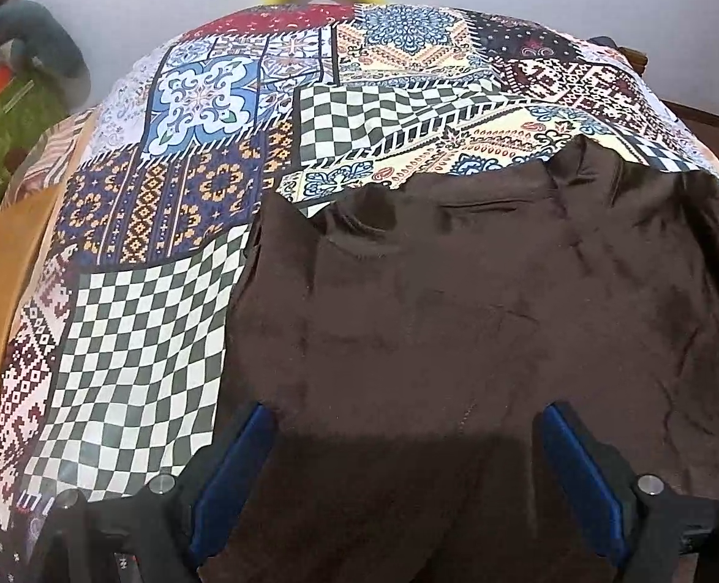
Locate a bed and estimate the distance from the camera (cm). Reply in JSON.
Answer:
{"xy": [117, 303], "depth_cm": 25.5}

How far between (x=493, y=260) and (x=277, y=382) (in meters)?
0.102

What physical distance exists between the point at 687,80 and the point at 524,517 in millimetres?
2089

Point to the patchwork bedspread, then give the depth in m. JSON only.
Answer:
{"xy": [172, 303], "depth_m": 0.246}

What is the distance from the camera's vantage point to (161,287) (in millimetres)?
259

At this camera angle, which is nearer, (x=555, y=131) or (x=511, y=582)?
(x=511, y=582)

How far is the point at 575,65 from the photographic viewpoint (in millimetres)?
357

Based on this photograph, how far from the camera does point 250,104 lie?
1.097 ft

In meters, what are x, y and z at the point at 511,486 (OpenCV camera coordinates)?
(0.048, 0.063, 0.103)

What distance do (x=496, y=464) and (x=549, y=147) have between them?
0.192 meters

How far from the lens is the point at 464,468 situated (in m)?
0.109

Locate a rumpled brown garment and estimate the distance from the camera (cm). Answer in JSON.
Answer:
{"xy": [497, 292], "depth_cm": 14.5}

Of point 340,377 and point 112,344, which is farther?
point 112,344

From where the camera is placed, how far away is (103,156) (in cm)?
33.0

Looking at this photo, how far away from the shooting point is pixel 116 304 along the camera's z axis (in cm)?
25.5

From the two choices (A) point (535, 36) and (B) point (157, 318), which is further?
(A) point (535, 36)

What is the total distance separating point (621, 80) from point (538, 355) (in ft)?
1.488

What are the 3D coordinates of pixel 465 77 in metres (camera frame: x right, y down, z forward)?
(0.103, -0.223, 0.333)

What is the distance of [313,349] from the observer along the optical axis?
138mm

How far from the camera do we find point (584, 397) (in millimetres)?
114
